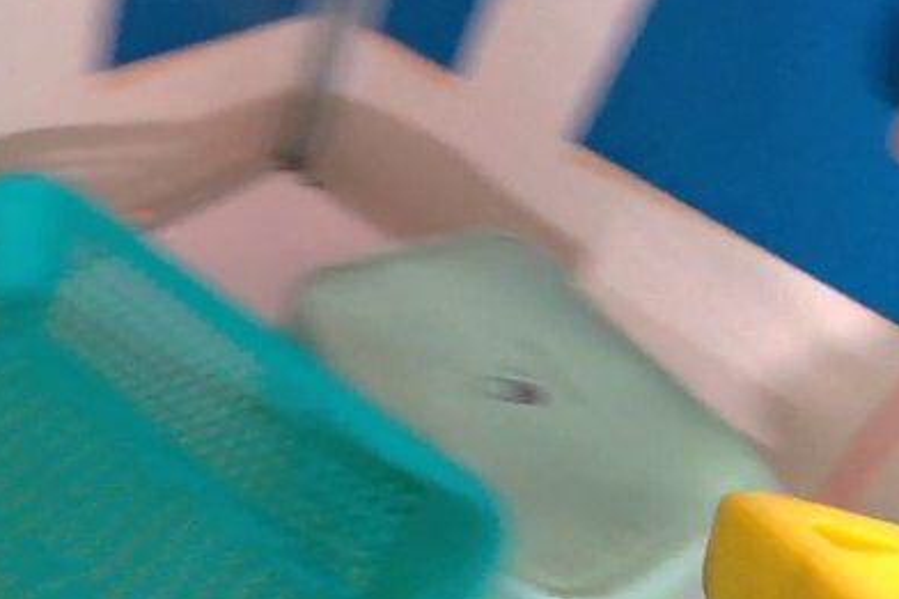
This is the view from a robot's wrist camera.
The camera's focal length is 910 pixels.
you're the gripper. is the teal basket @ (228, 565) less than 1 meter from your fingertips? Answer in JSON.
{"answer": true}
